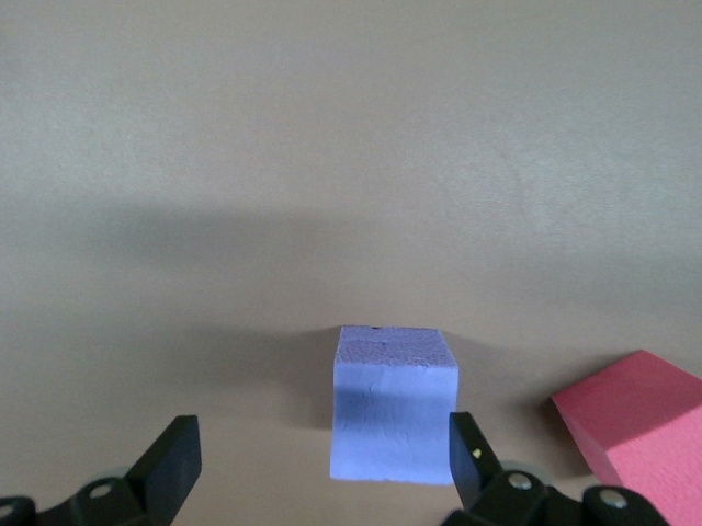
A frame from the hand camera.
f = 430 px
Checking: how far is the point at (x=46, y=339) from the point at (x=41, y=203) (millimetres)?
Answer: 82 mm
Checking: how far is the point at (x=369, y=329) from the point at (x=95, y=293) (millimetres)?
Answer: 165 mm
Checking: how far is the point at (x=387, y=429) from the point at (x=21, y=403) (millimetres)?
Answer: 232 mm
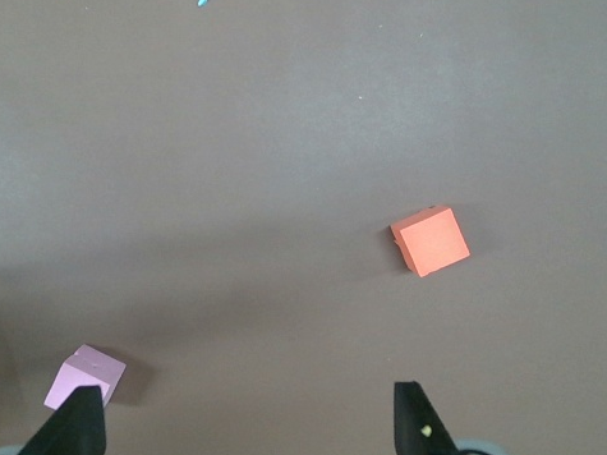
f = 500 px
Checking: how far is the point at (x=551, y=88) from the point at (x=299, y=223) (millimetres)?
Answer: 341 mm
Checking: how far is the point at (x=355, y=131) from the point at (x=495, y=102) (millimetres)?
Answer: 169 mm
Checking: how far is the point at (x=293, y=272) from the point at (x=530, y=115) (millimetres)?
Answer: 344 mm
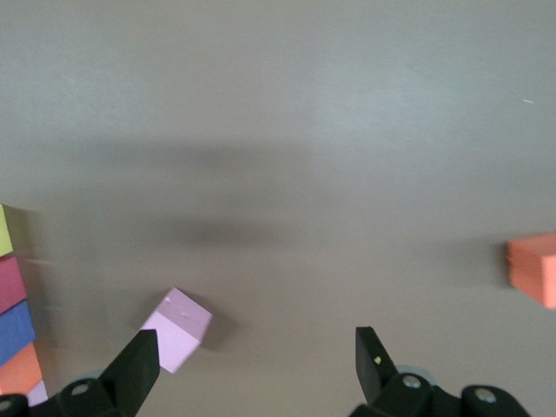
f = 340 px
Checking: how far is the point at (x=89, y=211) from the point at (x=177, y=27) (millimetres)?
Answer: 243 mm
Checking: how far is the point at (x=371, y=175) from the point at (x=399, y=285) (millimetres)?
Answer: 146 mm
Checking: how far is the point at (x=536, y=234) from the point at (x=101, y=26) (millimetres)?
Answer: 553 mm
